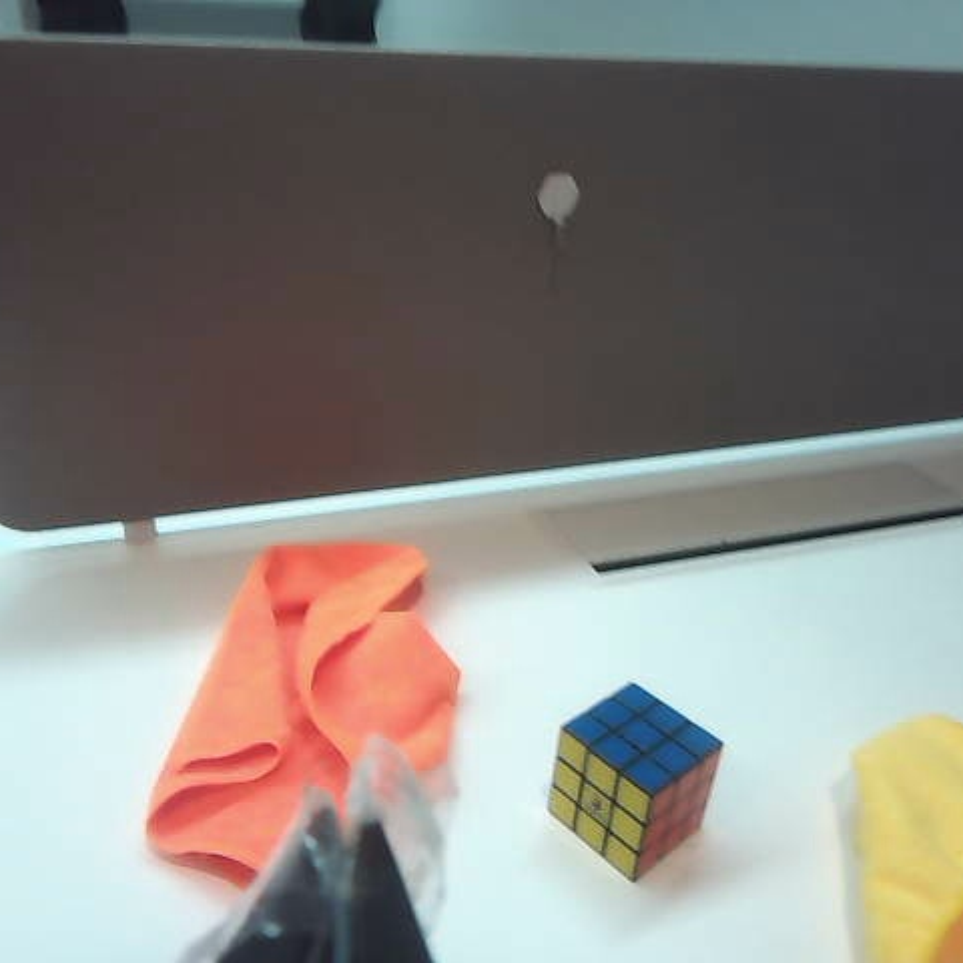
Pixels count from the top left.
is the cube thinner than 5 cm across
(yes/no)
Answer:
no
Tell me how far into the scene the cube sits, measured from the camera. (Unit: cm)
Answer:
about 43.2 cm
